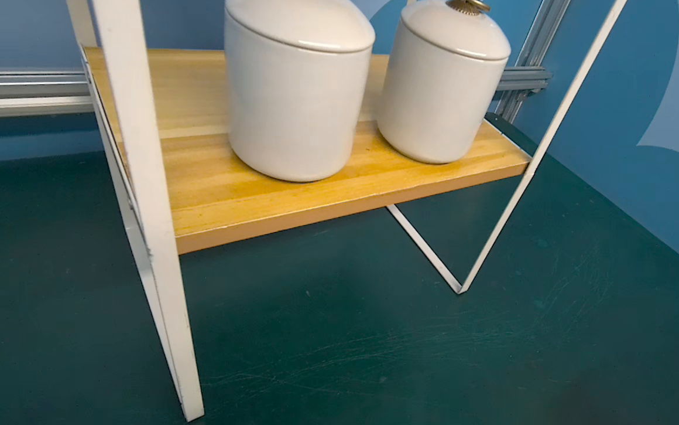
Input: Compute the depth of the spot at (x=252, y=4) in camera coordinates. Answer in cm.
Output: ~19.2 cm
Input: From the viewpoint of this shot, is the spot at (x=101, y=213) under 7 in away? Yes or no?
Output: No
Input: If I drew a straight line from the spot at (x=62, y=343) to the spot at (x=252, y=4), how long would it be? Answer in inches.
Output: ~10.6 in
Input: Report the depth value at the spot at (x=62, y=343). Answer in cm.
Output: ~31.1 cm
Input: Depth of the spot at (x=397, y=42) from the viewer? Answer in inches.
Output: ~10.0 in
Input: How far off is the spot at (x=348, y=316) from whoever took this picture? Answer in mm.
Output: ~366 mm
